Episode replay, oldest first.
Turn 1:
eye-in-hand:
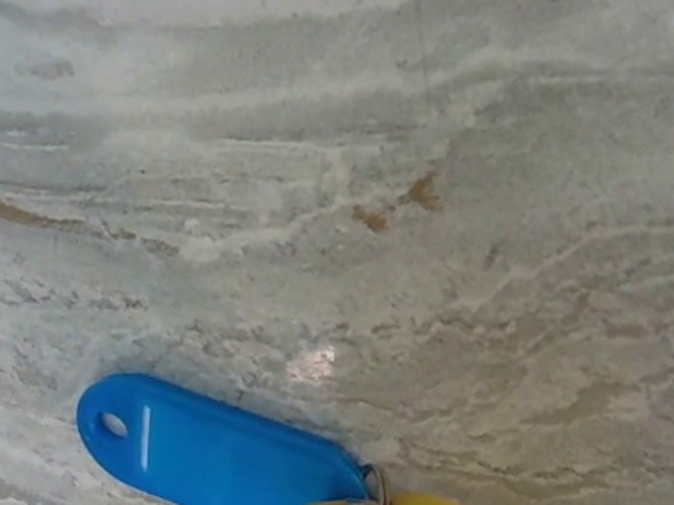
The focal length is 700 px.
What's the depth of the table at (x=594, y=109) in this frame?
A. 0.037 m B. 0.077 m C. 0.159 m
B.
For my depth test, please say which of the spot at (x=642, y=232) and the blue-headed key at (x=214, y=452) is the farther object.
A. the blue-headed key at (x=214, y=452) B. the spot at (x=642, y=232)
A.
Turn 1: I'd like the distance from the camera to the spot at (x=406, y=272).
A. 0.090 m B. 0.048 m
A.
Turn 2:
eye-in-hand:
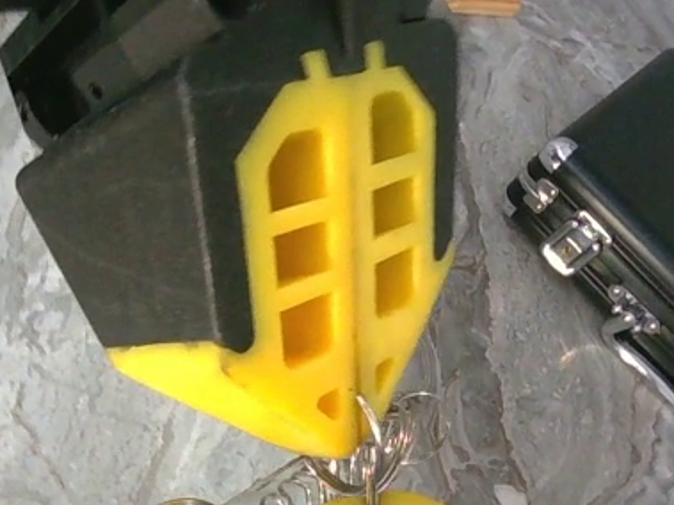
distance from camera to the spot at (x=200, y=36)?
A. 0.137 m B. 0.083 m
B.
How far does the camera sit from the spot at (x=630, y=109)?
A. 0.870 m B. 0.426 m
B.
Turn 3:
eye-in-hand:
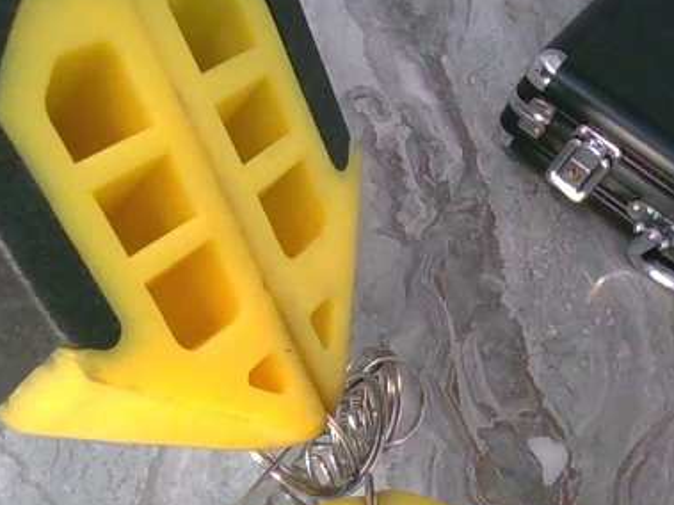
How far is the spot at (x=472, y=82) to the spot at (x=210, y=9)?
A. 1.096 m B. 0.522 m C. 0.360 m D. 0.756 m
C.
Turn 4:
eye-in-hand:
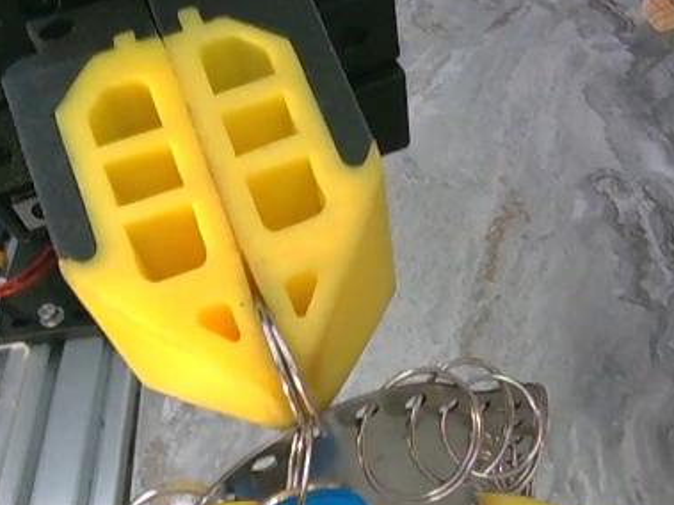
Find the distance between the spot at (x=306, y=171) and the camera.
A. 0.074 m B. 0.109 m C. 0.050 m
B.
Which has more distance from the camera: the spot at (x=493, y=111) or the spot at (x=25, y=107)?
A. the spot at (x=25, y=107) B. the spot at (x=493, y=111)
B.
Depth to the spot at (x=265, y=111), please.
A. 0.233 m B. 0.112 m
B.
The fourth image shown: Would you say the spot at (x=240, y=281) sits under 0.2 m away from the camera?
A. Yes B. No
A.
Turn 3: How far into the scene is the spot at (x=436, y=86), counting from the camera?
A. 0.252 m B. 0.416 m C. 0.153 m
B.
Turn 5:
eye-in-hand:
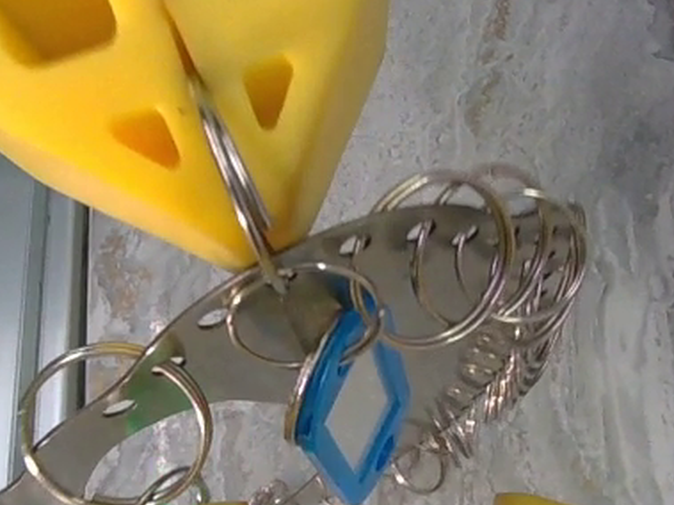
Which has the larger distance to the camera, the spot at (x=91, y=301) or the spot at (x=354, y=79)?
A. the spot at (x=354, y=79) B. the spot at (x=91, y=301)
B.
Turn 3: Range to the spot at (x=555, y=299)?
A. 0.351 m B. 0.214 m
A.
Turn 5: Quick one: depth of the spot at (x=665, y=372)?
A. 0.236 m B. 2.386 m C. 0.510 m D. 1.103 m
A.
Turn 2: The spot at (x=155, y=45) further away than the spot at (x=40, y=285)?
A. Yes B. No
B.
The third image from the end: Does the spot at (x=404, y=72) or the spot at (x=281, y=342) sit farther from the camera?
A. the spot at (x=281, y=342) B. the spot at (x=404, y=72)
B.
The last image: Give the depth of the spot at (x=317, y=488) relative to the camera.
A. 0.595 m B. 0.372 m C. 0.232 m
C.
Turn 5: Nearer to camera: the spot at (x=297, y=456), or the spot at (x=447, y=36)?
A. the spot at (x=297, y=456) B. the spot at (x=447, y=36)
A.
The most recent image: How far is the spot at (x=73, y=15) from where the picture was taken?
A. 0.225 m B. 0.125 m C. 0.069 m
C.
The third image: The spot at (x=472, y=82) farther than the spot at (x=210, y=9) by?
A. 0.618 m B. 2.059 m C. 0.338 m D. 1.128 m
C.
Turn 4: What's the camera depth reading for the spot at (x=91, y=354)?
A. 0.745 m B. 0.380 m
B.
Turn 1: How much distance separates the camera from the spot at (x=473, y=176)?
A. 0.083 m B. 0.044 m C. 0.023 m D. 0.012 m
A.
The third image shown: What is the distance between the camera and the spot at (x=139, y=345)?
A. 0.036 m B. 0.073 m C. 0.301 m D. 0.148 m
B.
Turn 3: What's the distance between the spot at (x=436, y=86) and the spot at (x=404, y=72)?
0.021 m
